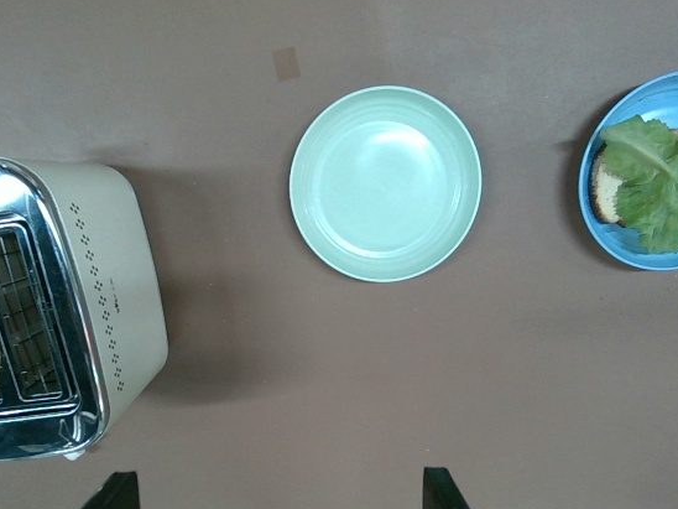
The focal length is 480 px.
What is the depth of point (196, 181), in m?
0.525
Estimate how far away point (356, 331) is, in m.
0.561
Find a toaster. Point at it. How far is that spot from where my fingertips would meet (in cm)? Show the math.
Where the fingertips would meet: pixel (284, 480), depth ≈ 16.4 cm
Toaster: pixel (100, 269), depth ≈ 40.9 cm
Ahead = object depth − fingertip depth = 40.9 − 16.4 = 24.5 cm
Right of the fingertips ≈ -17.3 cm
Down from the fingertips ≈ -8.7 cm
Total distance = √(ahead² + right² + down²) = √(24.5² + (-17.3)² + (-8.7)²) = 31.2 cm
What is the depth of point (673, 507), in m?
0.603
